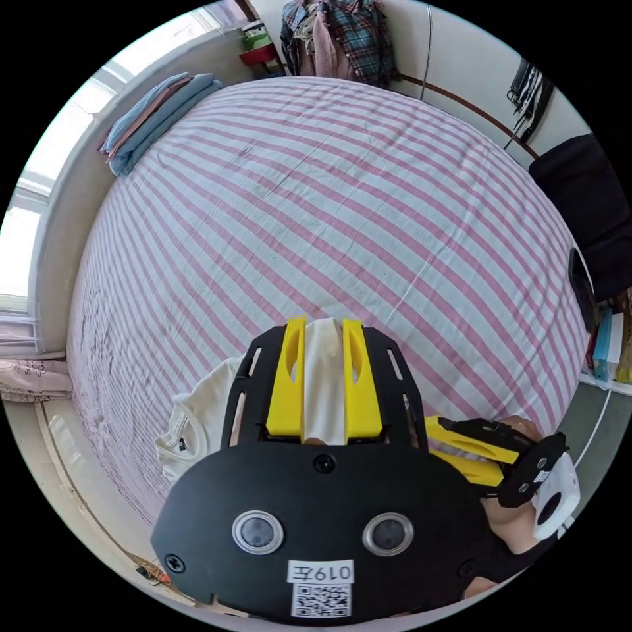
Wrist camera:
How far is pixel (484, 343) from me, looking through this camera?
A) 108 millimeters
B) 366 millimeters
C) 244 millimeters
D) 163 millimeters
D

